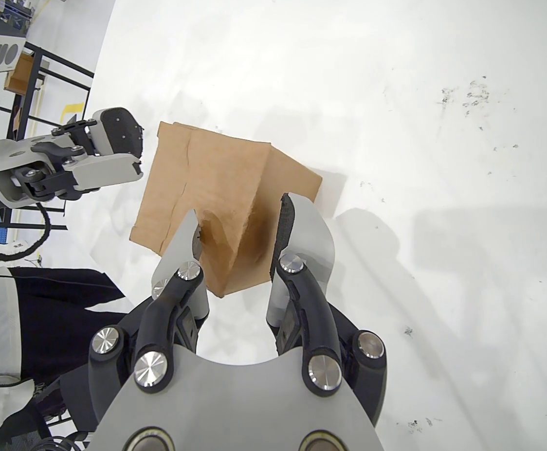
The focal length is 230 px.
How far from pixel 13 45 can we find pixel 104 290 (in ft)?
2.648

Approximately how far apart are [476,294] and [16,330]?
82.4cm

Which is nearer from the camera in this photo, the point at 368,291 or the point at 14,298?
the point at 368,291

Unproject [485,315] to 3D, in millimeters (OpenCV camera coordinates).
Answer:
(111, 48, 127)

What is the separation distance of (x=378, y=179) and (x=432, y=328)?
92 mm

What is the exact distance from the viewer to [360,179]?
0.526 feet

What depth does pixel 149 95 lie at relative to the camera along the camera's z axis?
0.963 feet

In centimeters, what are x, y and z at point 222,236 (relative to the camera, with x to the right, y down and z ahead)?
(-2.6, 0.6, 11.3)

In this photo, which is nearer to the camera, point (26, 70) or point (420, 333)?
point (420, 333)

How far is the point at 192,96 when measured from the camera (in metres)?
0.248

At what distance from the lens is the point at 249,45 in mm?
209

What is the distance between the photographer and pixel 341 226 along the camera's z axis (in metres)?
0.166

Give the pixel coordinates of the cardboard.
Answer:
[222, 179]

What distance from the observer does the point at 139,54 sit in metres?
0.312

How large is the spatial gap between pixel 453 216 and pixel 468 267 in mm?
28

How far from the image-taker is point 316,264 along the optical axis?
0.087 meters

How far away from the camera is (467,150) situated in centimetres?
13.1

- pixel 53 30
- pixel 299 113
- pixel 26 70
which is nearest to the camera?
pixel 299 113
